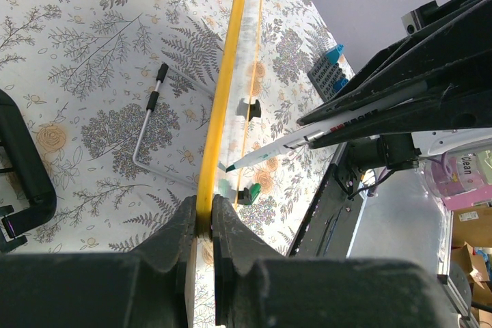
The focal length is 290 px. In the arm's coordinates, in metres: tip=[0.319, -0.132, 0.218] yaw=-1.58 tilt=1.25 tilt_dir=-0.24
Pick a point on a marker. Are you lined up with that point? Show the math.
Marker: pixel (318, 129)
Spot straight below the gripper: (98, 232)
Offset right in the picture ≈ 0.063 m
Offset up in the picture ≈ 0.048 m
Picture right, in the arm's axes = (cos(yaw), sin(yaw)) = (cos(-1.58), sin(-1.58)) = (-0.009, -1.000)
Picture up, in the arm's axes = (-sin(yaw), cos(yaw)) = (1.000, -0.009)
Move = offset right · picture right + offset up · picture up = 0.063 · (-0.009, -1.000) + 0.048 · (1.000, -0.009) = (0.047, -0.063) m
Target = tip + move = (0.319, -0.132) + (0.047, -0.063) = (0.366, -0.195) m
Distance to move = √(0.047² + (-0.063)²) = 0.079 m
Lined up (within 0.02 m)? 0.079 ≥ 0.02, so no
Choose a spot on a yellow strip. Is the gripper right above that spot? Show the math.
Yellow strip: pixel (228, 61)
Spot straight below the gripper: (98, 232)
Offset right in the picture ≈ -0.008 m (as if seen from straight overhead; perspective puts the point's pixel right of the landing spot)
Offset up in the picture ≈ 0.064 m
Picture right, in the arm's axes = (cos(yaw), sin(yaw)) = (cos(-1.58), sin(-1.58)) = (-0.009, -1.000)
Picture up, in the arm's axes = (-sin(yaw), cos(yaw)) = (1.000, -0.009)
Move = offset right · picture right + offset up · picture up = -0.008 · (-0.009, -1.000) + 0.064 · (1.000, -0.009) = (0.064, 0.007) m
Target = tip + move = (0.319, -0.132) + (0.064, 0.007) = (0.383, -0.125) m
Distance to move = √(0.064² + 0.007²) = 0.064 m
Lined up (within 0.02 m)? 0.064 ≥ 0.02, so no
